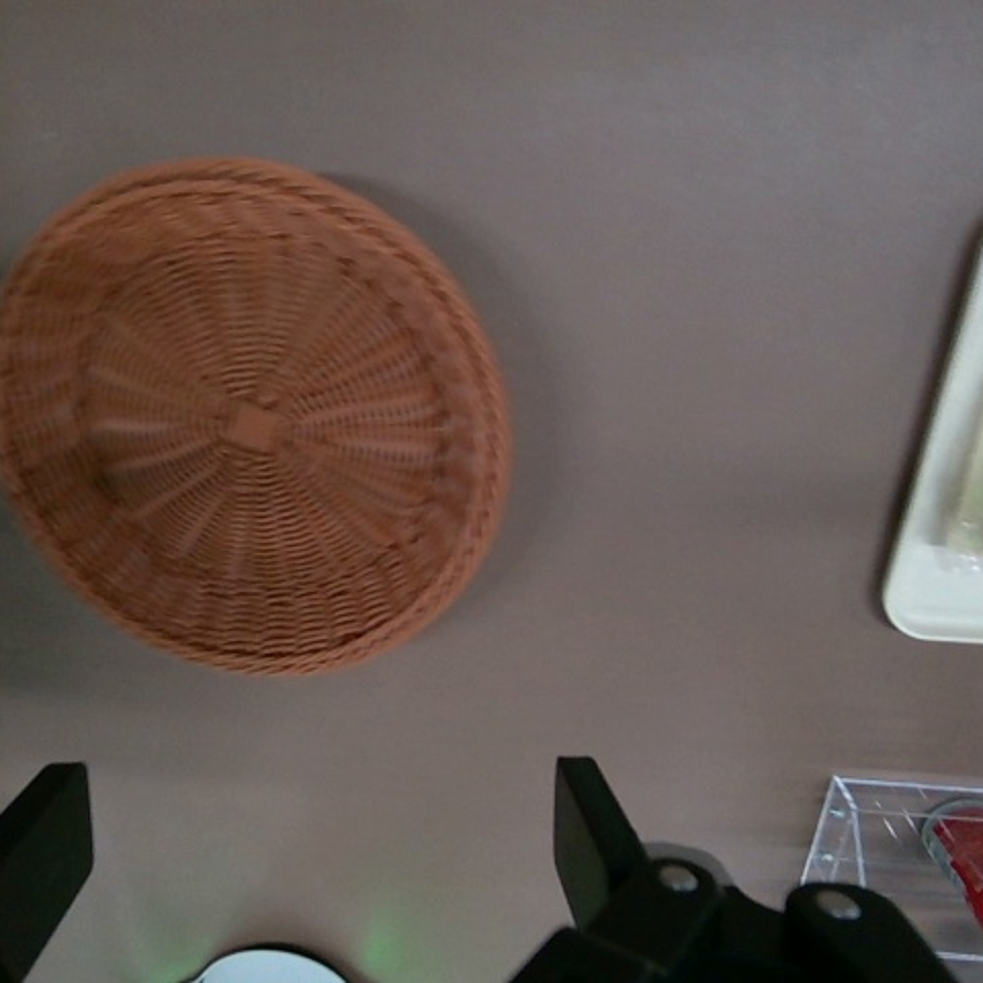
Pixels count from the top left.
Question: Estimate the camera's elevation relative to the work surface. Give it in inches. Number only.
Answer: 17.9

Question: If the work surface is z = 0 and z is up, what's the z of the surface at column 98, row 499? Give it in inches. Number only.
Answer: 0.7

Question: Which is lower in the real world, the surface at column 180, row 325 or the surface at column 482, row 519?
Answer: surface at column 180, row 325

